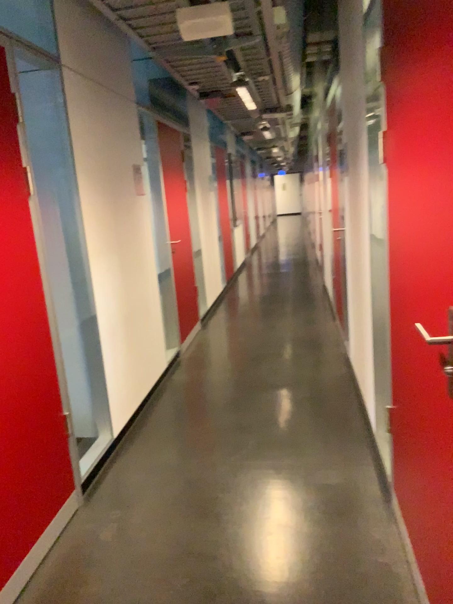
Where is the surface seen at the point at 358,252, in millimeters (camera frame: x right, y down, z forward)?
(796, -257, 3020)

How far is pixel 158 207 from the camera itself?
4.20 meters

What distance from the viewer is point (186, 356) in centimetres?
466

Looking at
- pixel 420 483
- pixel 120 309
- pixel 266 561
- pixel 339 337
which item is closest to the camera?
pixel 420 483

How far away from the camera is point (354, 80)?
2.81 metres

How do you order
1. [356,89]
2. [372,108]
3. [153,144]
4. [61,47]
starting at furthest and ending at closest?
1. [153,144]
2. [356,89]
3. [61,47]
4. [372,108]

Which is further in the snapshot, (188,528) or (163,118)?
(163,118)

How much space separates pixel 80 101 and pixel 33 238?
98 cm

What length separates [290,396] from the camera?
357 cm

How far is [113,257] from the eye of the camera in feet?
10.2

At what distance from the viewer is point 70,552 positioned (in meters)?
2.13

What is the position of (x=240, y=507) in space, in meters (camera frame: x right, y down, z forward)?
(0.07, 0.99, 2.35)

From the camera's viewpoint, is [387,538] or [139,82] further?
[139,82]

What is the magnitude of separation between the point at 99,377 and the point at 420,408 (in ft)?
6.17

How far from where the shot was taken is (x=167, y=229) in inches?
177

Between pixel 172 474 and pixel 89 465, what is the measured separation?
465 millimetres

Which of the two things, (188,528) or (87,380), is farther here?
(87,380)

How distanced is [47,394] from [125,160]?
1.82 m

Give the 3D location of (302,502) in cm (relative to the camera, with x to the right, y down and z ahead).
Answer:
(36, 96, 235)

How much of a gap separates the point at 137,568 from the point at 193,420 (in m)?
1.34

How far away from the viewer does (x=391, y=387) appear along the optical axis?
6.95ft

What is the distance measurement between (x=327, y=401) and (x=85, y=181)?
6.87 feet

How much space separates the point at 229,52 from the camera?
310 cm
